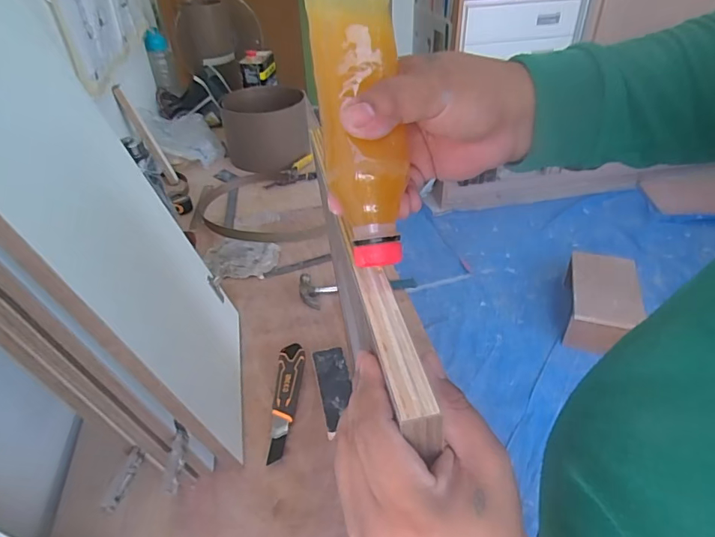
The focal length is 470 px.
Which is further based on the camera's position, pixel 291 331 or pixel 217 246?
pixel 217 246

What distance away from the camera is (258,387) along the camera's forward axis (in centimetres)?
81.0

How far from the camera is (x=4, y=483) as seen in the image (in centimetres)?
61.5

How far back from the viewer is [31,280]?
1.475 feet

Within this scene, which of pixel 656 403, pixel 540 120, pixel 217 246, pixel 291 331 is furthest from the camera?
pixel 217 246

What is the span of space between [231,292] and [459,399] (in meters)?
0.84

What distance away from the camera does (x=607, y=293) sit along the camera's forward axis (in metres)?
1.62

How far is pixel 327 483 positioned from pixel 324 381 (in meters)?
0.17

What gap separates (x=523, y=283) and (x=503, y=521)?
5.939 feet

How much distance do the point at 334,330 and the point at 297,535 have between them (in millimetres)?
387

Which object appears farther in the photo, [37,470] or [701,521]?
[37,470]

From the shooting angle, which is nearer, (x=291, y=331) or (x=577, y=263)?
(x=291, y=331)

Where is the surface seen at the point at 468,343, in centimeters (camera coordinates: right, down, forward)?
(39.9, 27.2, 167.8)

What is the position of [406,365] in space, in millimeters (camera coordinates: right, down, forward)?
(26, 51, 243)

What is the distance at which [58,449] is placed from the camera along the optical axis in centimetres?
68.1

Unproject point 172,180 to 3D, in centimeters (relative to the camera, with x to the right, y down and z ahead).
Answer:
(-58.4, -27.7, 146.5)

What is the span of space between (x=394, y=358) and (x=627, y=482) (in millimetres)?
134

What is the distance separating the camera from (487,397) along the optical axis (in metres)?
1.50

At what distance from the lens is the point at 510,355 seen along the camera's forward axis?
164.2cm

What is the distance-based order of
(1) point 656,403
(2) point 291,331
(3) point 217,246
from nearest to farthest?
(1) point 656,403
(2) point 291,331
(3) point 217,246

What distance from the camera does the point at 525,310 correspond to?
1.81 m

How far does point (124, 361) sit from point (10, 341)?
0.359ft

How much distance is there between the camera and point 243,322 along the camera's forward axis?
96.5cm
